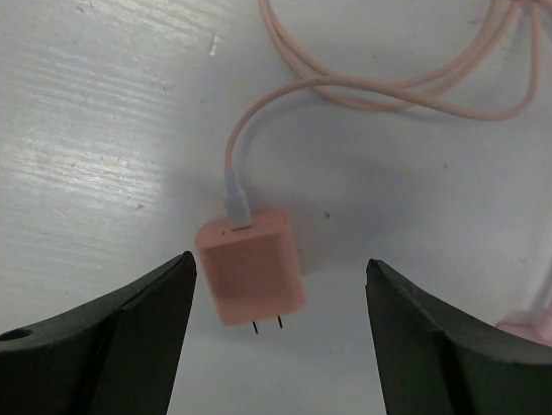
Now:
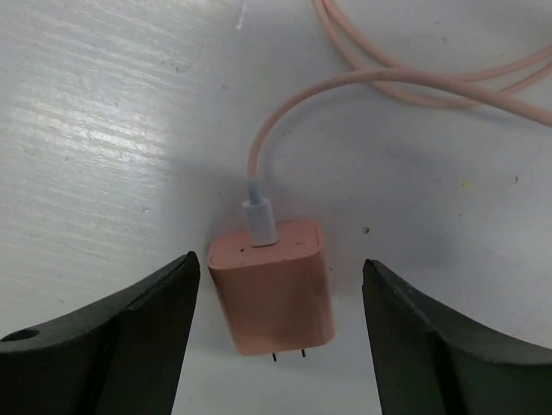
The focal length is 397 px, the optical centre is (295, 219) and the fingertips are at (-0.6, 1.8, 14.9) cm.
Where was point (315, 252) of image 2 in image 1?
[284, 229]
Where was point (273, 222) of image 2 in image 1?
[248, 208]
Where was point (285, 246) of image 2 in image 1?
[259, 227]
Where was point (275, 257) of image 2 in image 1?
[251, 235]
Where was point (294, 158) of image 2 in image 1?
[263, 156]
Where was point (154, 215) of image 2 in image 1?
[148, 210]
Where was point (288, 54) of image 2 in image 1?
[252, 71]
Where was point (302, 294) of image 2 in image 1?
[276, 264]
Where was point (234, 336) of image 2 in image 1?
[218, 305]
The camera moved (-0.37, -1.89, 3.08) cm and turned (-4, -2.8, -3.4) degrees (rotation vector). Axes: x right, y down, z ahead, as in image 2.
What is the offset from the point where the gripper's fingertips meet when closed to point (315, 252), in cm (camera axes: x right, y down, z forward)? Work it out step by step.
In image 1: (284, 229)
Lens distortion: small
Without the rotation = (284, 229) rotated by (4, 2.8, 3.4) degrees = (304, 201)
Shift in y = 201 − 252 = -51 px
Pixels from centre = 201 − 219 = -18 px
Depth = (focal length × move down − pixels from centre × move ahead) ÷ shift = (397 × (-1.89) − (-18) × 3.08) ÷ (-51) = (-750.33 − (-55.44)) ÷ (-51) = -694.89 ÷ (-51) = 13.6 cm
Right of the camera = (x − centre x) × depth ÷ focal length = (315 − 295) × 13.6 ÷ 397 = 0.7 cm
Down from the camera = (y − centre y) × depth ÷ focal length = (252 − 219) × 13.6 ÷ 397 = 1.1 cm
From the fingertips = (right, down, depth) − fingertips = (0.7, 1.1, 13.6) − (-0.6, 1.8, 14.9) = (1.3, -0.7, -1.3) cm
Between the fingers? maybe
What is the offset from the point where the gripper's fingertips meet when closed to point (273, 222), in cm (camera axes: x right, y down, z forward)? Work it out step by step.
In image 1: (248, 208)
Lens distortion: small
Without the rotation = (248, 208) rotated by (4, 2.8, 3.4) degrees = (269, 178)
Shift in y = 178 − 222 = -44 px
Pixels from centre = 178 − 219 = -41 px
Depth = (focal length × move down − pixels from centre × move ahead) ÷ shift = (397 × (-1.89) − (-41) × 3.08) ÷ (-44) = (-750.33 − (-126.28)) ÷ (-44) = -624.05 ÷ (-44) = 14.2 cm
Right of the camera = (x − centre x) × depth ÷ focal length = (273 − 295) × 14.2 ÷ 397 = -0.8 cm
Down from the camera = (y − centre y) × depth ÷ focal length = (222 − 219) × 14.2 ÷ 397 = 0.1 cm
From the fingertips = (right, down, depth) − fingertips = (-0.8, 0.1, 14.2) − (-0.6, 1.8, 14.9) = (-0.2, -1.7, -0.7) cm
Between the fingers? maybe
